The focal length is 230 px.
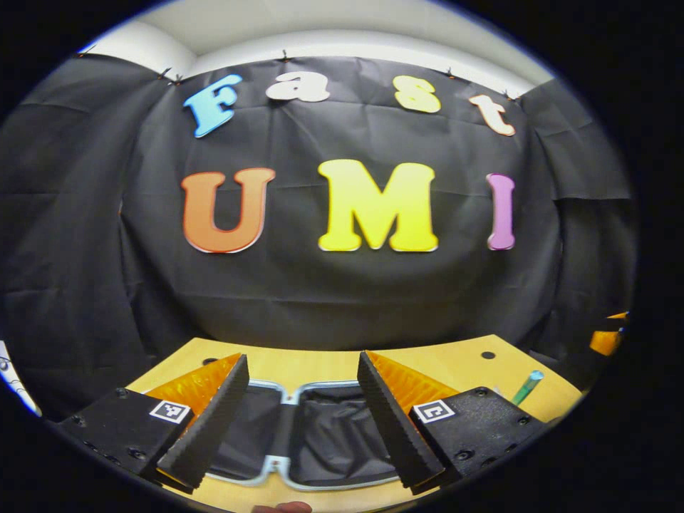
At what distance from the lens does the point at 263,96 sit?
552mm

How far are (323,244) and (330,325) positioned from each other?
0.859ft

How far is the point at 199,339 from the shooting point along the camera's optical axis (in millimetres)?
577

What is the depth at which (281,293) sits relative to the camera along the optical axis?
602mm

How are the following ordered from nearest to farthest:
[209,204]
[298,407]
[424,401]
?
[424,401], [298,407], [209,204]

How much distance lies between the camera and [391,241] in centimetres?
60.3

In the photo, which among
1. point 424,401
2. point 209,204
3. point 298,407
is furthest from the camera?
point 209,204

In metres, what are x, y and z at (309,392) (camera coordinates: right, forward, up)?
(-0.051, 0.354, -0.292)

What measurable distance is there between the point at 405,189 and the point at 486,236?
31.9 centimetres

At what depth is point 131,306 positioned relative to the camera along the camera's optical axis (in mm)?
494

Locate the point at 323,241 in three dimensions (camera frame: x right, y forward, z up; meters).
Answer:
(-0.049, 0.596, 0.046)

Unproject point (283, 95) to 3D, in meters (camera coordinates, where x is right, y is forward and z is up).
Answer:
(-0.167, 0.556, 0.619)

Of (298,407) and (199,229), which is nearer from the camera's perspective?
(298,407)

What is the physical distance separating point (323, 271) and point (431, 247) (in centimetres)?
31.6

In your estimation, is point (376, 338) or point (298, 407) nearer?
point (298, 407)

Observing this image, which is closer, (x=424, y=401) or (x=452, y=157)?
(x=424, y=401)

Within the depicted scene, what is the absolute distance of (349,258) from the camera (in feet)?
1.97

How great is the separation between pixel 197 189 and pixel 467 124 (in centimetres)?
97.5

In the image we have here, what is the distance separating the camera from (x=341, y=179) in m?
0.59

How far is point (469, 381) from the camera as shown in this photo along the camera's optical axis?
42.4 centimetres

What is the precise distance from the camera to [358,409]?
1.173 ft

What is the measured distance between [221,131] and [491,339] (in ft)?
4.00

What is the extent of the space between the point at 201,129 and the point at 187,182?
0.23m
